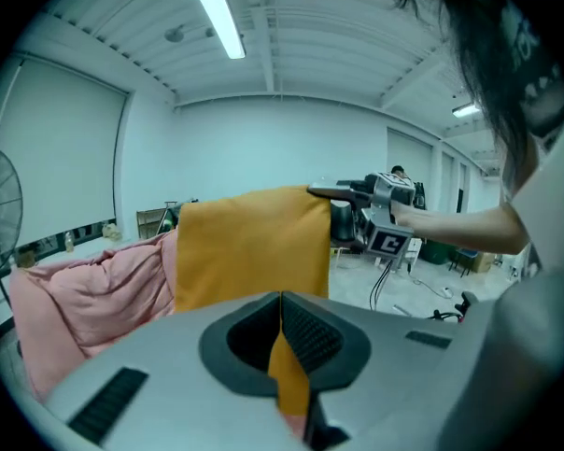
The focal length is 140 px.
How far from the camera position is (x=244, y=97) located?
1905 millimetres

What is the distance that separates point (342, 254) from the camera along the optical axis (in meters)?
2.433

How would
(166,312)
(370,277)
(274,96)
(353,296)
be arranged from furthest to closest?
(274,96), (370,277), (353,296), (166,312)

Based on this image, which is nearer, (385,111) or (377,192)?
(377,192)

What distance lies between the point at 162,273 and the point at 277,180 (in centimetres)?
207.6

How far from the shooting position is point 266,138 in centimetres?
207.6

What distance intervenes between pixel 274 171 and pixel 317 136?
94.1 cm

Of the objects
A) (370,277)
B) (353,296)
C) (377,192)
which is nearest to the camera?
(377,192)

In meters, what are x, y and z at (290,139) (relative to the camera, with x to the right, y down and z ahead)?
(0.149, -1.405, 2.074)

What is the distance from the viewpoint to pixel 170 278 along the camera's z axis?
37.9 centimetres

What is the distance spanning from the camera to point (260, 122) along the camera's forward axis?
2.016m

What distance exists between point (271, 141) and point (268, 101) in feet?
2.551

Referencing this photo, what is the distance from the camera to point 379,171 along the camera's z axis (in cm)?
211.0

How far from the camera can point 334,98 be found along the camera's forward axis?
5.683 ft

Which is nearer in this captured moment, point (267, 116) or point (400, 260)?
point (400, 260)

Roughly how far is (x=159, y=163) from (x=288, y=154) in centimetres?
227.7

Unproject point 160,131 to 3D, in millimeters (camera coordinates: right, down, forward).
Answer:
(-2143, -1661, 1695)

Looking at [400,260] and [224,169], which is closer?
[400,260]

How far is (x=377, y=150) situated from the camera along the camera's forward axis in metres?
2.041

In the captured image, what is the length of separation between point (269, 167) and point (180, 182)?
169.4cm

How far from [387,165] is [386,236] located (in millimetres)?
2841

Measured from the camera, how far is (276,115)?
198.5 centimetres

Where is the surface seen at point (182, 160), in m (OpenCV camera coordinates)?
(-1.841, -1.211, 2.126)
